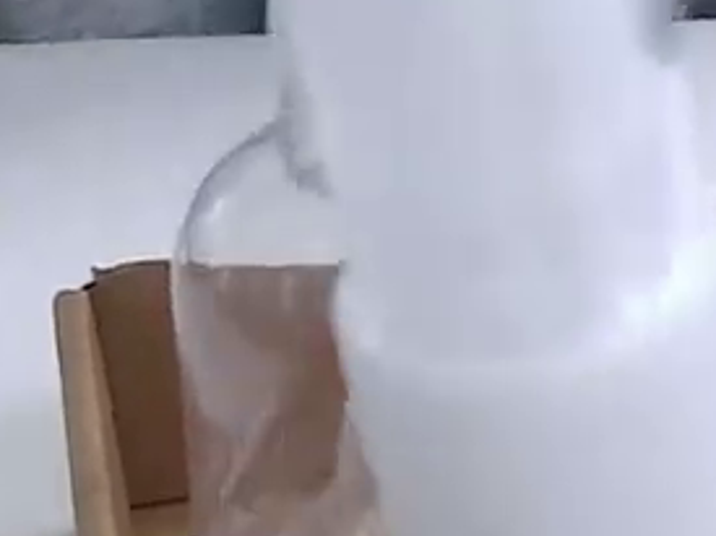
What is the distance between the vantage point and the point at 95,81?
325mm

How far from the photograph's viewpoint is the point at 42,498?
21.2 centimetres

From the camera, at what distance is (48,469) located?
0.218 meters

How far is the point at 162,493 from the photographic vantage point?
0.684 feet

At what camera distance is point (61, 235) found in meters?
0.275

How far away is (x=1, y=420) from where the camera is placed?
0.227m

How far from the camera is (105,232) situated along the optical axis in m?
0.276

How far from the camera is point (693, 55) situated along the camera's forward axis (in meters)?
0.355

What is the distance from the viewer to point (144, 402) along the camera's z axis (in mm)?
195
